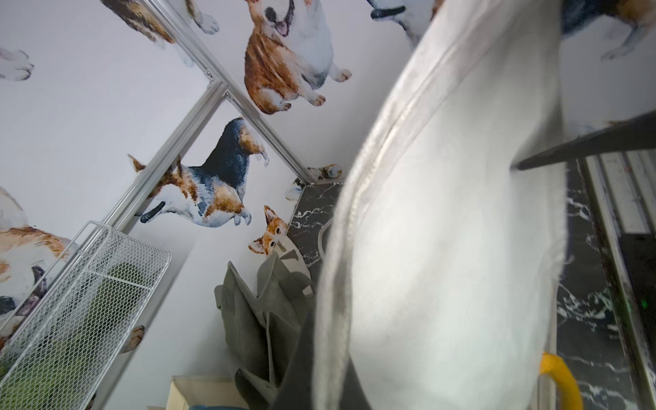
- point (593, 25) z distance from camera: 333 millimetres
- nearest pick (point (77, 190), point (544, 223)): point (544, 223)
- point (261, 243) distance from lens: 731 millimetres
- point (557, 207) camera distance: 154 millimetres
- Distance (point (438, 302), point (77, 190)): 590 millimetres
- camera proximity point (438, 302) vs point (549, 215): point (438, 302)
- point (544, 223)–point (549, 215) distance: 8 millimetres
